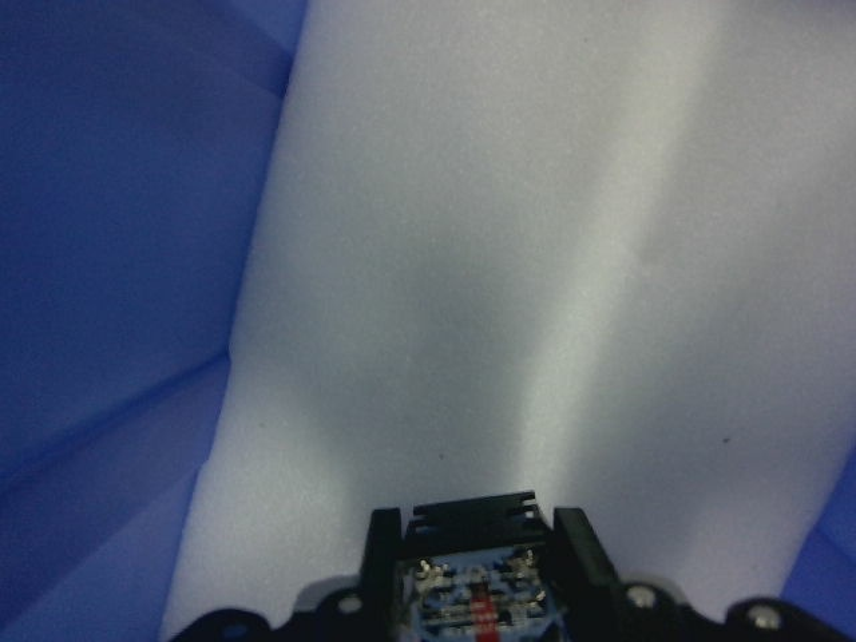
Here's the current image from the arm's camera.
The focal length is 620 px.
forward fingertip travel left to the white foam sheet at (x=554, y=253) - 1.9 cm.
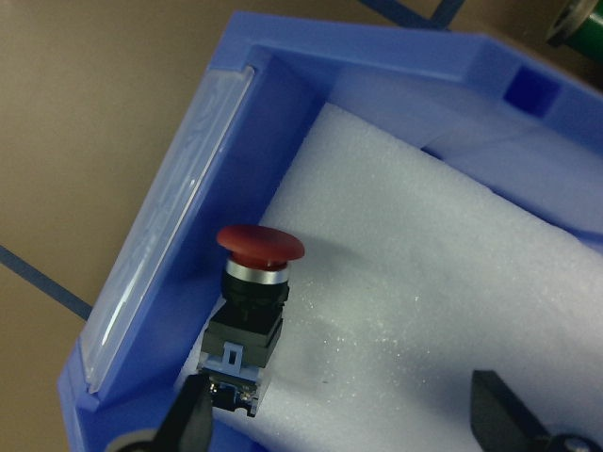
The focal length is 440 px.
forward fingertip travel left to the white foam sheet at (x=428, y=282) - 5.3 cm.
